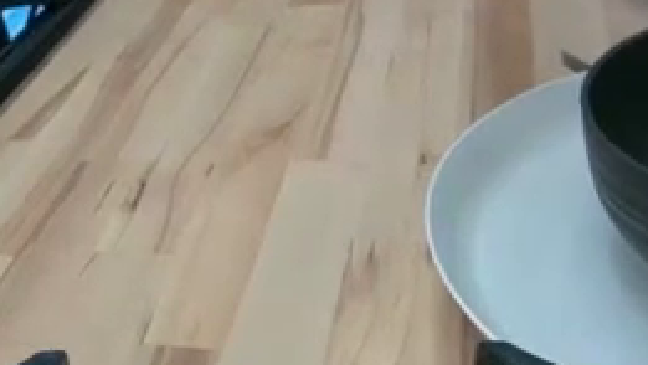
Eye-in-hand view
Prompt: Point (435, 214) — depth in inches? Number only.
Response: 14.8

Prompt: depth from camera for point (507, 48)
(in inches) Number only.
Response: 21.5

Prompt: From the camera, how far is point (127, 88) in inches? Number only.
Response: 22.1

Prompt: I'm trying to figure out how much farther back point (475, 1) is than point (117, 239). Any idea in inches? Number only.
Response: 7.7

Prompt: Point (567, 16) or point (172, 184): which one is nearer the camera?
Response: point (172, 184)

